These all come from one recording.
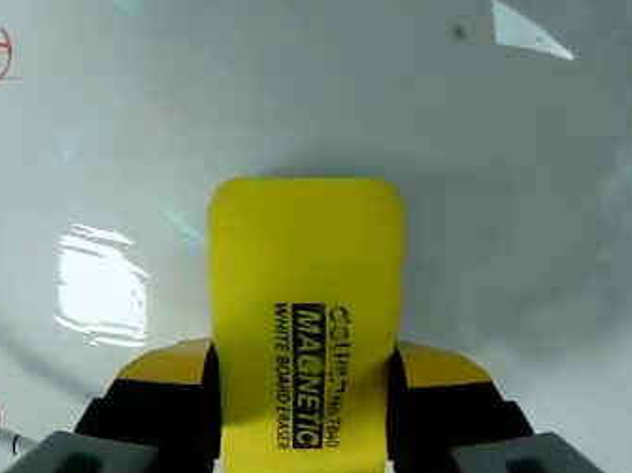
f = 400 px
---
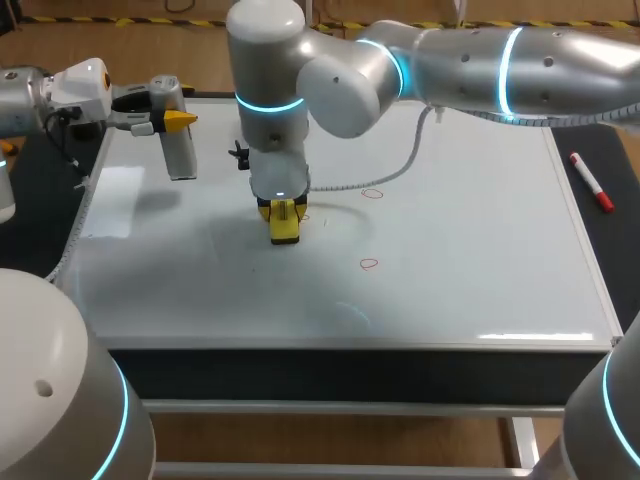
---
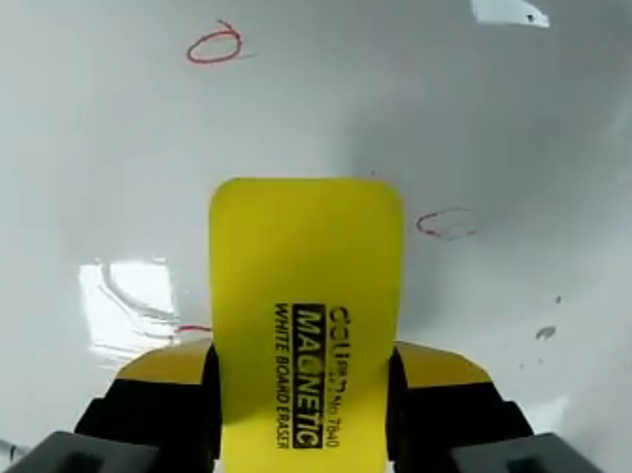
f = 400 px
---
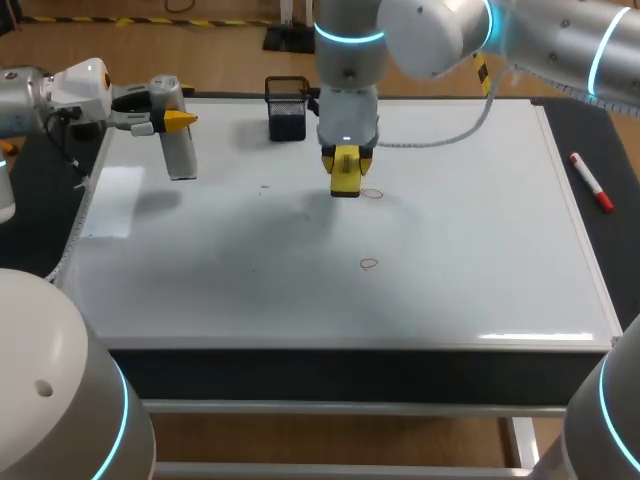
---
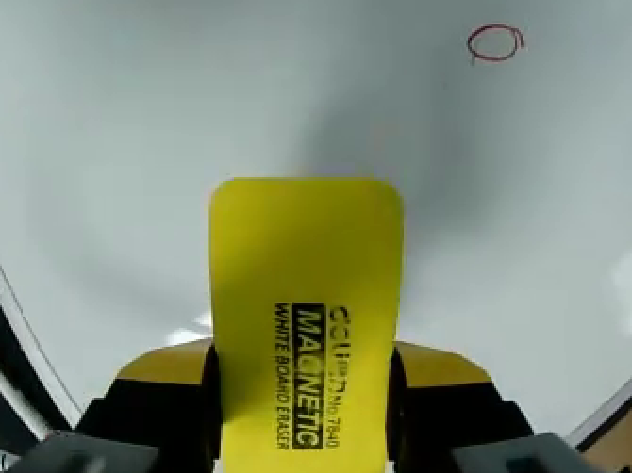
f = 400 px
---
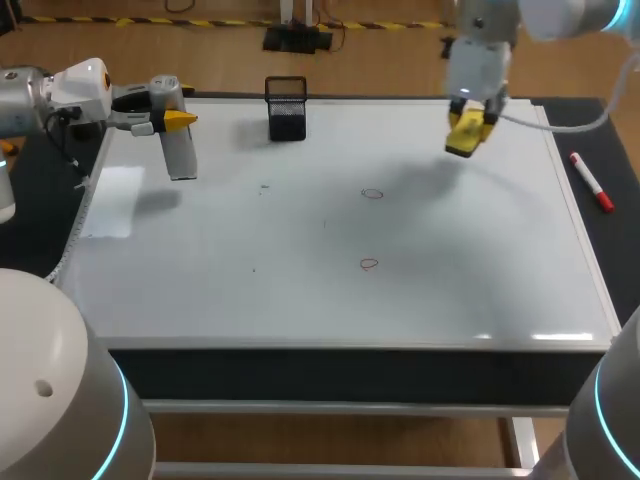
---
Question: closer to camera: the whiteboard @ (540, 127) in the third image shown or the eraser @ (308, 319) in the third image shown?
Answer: The eraser

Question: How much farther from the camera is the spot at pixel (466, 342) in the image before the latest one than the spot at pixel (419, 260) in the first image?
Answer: 3.3 inches

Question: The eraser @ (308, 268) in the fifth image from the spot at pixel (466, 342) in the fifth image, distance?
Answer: Approximately 6.0 inches

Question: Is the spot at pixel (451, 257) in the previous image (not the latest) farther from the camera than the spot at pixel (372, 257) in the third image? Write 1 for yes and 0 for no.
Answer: 1

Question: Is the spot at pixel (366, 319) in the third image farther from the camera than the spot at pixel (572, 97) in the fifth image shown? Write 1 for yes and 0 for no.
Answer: 0

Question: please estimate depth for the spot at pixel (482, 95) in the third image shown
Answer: Approximately 7.7 inches

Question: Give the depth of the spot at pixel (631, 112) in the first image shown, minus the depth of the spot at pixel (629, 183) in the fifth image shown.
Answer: -3.1 inches

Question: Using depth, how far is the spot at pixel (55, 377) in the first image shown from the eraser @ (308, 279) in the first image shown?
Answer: Approximately 4.7 inches

